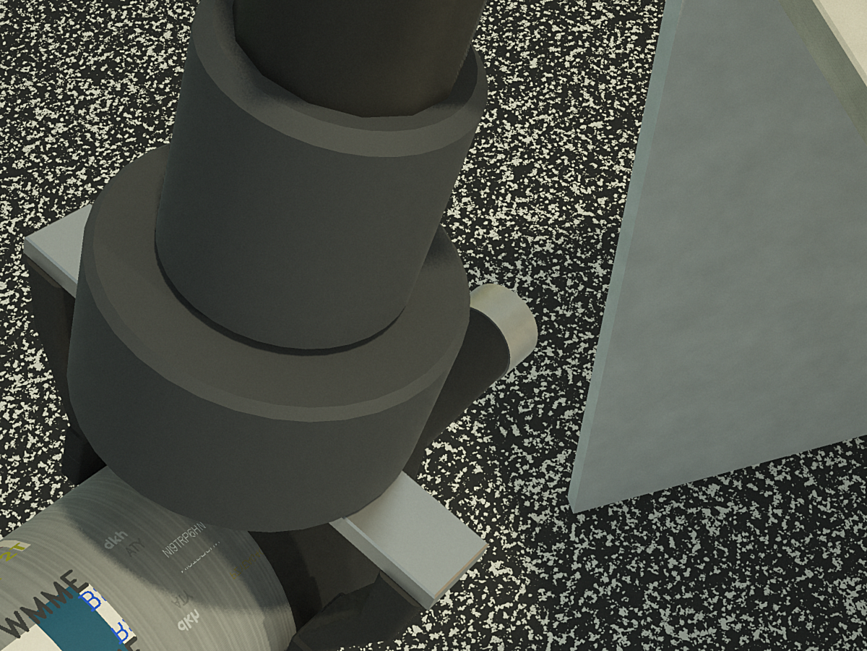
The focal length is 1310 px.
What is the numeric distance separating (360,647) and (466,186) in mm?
622

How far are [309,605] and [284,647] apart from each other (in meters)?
0.012

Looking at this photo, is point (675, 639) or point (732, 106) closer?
point (732, 106)

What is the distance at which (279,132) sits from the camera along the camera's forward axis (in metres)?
0.215

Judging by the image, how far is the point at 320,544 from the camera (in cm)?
34.6

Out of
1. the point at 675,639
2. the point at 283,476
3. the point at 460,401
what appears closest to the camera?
the point at 283,476

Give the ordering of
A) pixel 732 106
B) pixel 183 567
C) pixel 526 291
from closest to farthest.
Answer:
pixel 183 567
pixel 732 106
pixel 526 291

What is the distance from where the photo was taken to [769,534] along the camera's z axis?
1.423 meters

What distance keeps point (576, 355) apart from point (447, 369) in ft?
4.232

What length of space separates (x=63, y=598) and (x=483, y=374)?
169mm

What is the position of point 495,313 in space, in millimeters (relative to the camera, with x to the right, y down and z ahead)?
(21, -4, 441)

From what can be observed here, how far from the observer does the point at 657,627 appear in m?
1.366

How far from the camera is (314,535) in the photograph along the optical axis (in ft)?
1.130

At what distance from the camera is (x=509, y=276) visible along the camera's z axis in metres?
1.608

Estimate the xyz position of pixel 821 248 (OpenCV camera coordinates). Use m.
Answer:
(0.328, -0.065, 1.107)

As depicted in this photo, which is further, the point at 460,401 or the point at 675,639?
the point at 675,639

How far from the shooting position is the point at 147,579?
31.4 cm

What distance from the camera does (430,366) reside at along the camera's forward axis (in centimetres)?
26.3

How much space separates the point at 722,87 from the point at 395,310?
26.68 inches

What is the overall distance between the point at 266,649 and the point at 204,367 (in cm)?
11.5

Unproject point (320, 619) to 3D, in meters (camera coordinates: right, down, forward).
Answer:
(-0.028, 0.073, 0.326)

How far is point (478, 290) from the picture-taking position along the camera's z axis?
452 millimetres
